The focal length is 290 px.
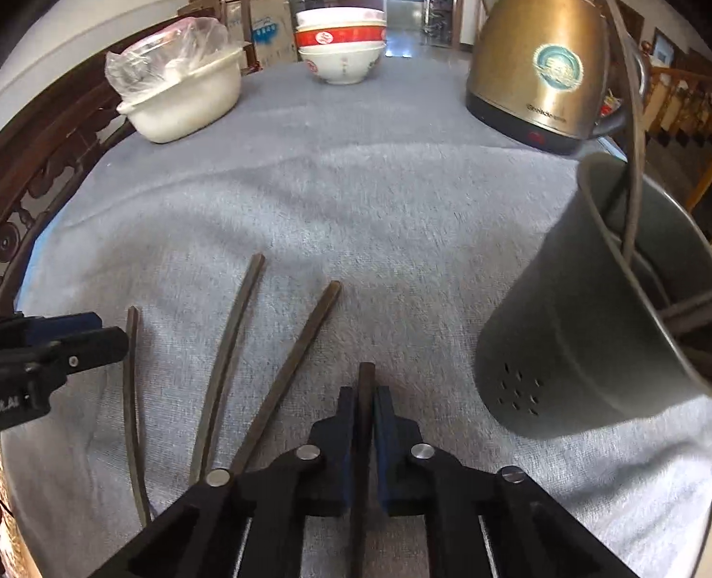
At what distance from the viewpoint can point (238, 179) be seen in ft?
0.698

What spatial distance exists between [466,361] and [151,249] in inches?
8.78

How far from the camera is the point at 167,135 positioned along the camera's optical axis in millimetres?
273

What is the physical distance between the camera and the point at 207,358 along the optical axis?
13.4 centimetres

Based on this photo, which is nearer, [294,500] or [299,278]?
[294,500]

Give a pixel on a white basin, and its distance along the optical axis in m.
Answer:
(184, 101), 0.242 m

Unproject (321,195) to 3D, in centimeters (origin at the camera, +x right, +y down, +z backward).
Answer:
(-2.3, -6.4, -19.3)

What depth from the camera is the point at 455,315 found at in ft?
0.463

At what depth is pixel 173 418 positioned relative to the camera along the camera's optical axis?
11.7cm

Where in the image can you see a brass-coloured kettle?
(542, 72)

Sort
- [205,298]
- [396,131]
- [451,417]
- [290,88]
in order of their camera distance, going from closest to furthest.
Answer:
[451,417], [205,298], [396,131], [290,88]

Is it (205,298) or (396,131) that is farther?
(396,131)

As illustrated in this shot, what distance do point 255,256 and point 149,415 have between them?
4.36 inches

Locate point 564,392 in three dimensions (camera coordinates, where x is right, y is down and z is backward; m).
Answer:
(0.060, 0.028, -0.065)

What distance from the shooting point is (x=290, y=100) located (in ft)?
0.993

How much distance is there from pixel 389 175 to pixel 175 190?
0.613 ft

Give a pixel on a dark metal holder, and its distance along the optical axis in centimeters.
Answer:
(595, 339), 4.9 centimeters

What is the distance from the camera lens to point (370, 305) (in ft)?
0.478

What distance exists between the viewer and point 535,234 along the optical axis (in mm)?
170

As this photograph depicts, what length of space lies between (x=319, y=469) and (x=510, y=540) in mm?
54
